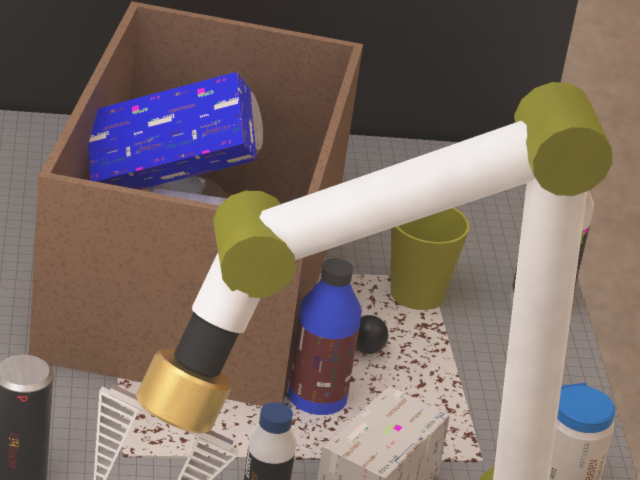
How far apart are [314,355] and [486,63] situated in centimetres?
61.0

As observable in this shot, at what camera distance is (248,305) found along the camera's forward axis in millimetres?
1663

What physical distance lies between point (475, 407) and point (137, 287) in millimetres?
372

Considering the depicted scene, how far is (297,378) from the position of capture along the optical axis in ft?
6.673

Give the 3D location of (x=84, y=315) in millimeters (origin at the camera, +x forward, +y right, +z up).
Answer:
(2018, -232, -74)

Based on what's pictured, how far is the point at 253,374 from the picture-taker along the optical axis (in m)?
2.024

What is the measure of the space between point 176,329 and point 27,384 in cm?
23.0

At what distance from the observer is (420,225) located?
7.323ft

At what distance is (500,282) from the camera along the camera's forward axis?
2284 mm

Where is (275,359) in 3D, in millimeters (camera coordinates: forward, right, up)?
(2010, -44, -117)

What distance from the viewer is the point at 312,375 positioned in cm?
201.8

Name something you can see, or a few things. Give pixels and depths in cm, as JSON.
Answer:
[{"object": "bottle", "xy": [326, 342], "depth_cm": 199.4}, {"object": "box", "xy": [387, 441], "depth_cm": 190.4}]

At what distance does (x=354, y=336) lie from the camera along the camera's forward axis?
200.6cm

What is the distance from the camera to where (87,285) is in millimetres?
1998

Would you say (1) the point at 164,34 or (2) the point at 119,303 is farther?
(1) the point at 164,34

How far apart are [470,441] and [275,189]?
44.9 cm

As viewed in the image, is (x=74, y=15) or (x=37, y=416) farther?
(x=74, y=15)

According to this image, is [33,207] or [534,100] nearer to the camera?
[534,100]
